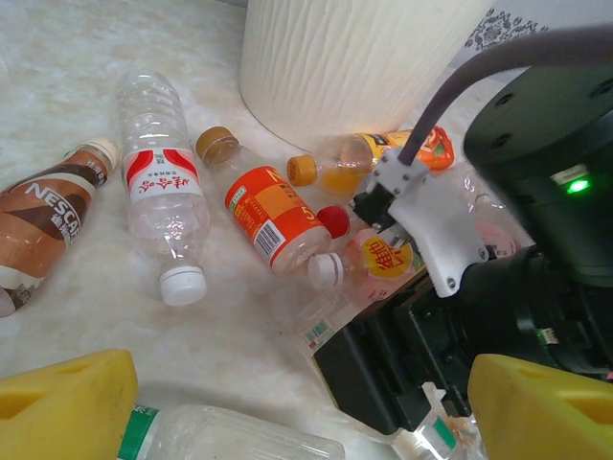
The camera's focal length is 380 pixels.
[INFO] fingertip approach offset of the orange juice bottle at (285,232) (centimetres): 20.6
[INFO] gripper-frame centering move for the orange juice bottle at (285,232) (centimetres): left: 1.4; down: 6.2
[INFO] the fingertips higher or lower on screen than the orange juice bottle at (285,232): lower
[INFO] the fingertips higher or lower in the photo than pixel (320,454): higher
